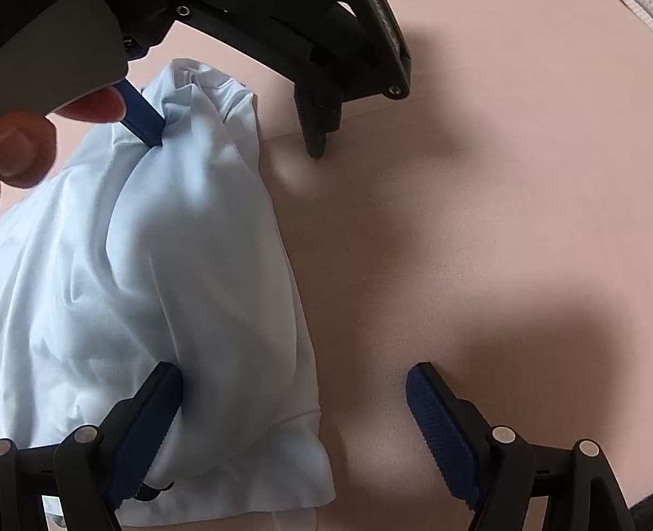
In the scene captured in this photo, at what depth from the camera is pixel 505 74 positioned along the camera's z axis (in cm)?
14.3

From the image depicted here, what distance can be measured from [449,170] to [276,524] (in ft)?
0.588

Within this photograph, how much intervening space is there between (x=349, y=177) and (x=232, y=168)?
0.054 meters

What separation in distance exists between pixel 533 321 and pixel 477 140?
85mm

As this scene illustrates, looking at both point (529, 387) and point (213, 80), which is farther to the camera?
point (213, 80)

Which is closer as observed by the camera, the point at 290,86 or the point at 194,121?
the point at 194,121

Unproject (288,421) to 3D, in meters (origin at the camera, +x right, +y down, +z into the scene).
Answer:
(-0.014, 0.061, 0.120)

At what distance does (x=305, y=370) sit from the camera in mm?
130

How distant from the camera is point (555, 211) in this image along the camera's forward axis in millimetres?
123

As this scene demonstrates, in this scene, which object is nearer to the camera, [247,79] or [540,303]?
[540,303]

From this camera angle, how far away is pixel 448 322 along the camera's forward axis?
0.414 ft

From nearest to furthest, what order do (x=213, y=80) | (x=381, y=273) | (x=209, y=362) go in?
(x=209, y=362)
(x=381, y=273)
(x=213, y=80)

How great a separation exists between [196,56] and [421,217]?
213 mm

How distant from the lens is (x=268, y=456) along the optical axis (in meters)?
0.118

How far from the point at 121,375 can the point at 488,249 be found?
0.170m

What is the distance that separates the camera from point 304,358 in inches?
5.18

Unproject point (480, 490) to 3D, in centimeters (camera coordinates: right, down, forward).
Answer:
(3.7, 5.1, 5.9)

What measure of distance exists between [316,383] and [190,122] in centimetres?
13.5

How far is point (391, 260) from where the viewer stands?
138mm

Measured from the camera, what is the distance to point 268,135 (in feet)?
0.559

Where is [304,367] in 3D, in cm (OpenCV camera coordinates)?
(-0.9, 4.1, 13.0)

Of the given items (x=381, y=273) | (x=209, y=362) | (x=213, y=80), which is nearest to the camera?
(x=209, y=362)

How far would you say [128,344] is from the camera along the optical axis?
12.3 centimetres
